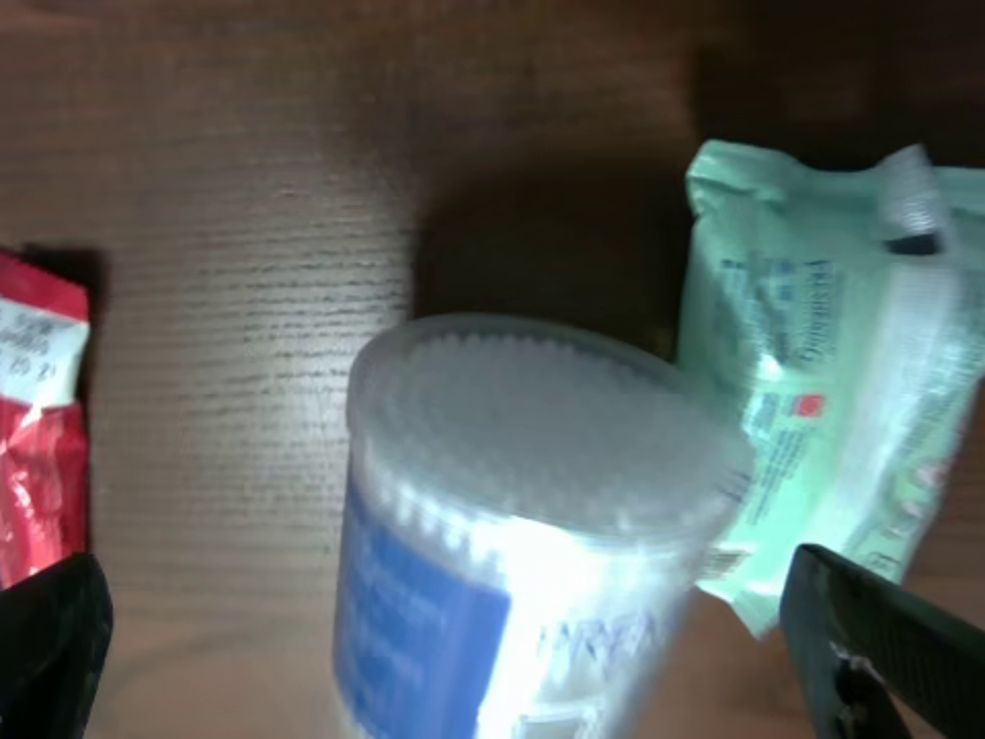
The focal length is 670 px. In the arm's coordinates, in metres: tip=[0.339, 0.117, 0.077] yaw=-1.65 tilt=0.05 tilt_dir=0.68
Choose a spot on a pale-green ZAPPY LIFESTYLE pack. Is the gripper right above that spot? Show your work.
Pale-green ZAPPY LIFESTYLE pack: at (877, 274)
Where the gripper would land: (438, 540)
Gap right in the image ≈ 0.084 m
Gap up in the image ≈ 0.036 m
Image right, in the arm's axes = (cos(yaw), sin(yaw)) = (cos(-1.65), sin(-1.65)) = (-0.079, -0.997)
Image up, in the arm's axes = (-sin(yaw), cos(yaw)) = (0.997, -0.079)
Move = gap right × image right + gap up × image up = 0.084 × (-0.079, -0.997) + 0.036 × (0.997, -0.079) = (0.029, -0.087) m
New position = tip + move = (0.339, 0.117) + (0.029, -0.087) = (0.368, 0.030) m
Distance to move = √(0.029² + (-0.087)²) = 0.092 m
Lined up (within 0.02 m)? 0.092 ≥ 0.02, so no
